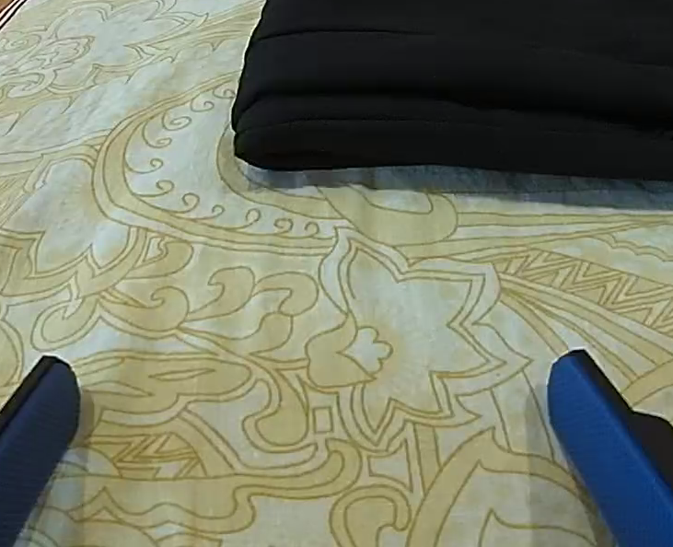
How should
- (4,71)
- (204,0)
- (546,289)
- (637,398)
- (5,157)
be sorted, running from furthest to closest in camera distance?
1. (204,0)
2. (4,71)
3. (5,157)
4. (546,289)
5. (637,398)

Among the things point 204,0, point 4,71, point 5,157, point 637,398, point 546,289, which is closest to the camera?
point 637,398

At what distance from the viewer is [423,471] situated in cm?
11.0

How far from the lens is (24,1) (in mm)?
288

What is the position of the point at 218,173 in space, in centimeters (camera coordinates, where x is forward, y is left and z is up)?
(16.9, 3.6, 3.0)

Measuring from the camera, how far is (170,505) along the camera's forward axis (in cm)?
10.4

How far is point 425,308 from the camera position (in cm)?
13.6

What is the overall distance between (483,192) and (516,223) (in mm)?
15

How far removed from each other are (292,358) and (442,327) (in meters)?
0.04

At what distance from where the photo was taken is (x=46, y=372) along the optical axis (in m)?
0.10

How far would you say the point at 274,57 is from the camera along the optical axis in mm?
165

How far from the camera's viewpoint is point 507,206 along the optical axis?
16.0cm

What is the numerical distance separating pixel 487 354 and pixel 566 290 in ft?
0.10

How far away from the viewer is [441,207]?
0.16 meters

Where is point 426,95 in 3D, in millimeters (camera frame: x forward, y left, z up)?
(156, -26, 51)

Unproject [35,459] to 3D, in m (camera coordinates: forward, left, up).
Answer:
(0.092, 0.056, -0.037)

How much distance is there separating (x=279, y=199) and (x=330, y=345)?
5.2 cm

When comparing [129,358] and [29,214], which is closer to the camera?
[129,358]

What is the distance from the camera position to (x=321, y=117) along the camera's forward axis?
0.15m

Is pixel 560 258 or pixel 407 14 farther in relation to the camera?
pixel 407 14

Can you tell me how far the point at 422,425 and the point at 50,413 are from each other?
77 millimetres

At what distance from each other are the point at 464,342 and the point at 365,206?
0.168ft

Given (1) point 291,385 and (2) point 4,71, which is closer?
(1) point 291,385
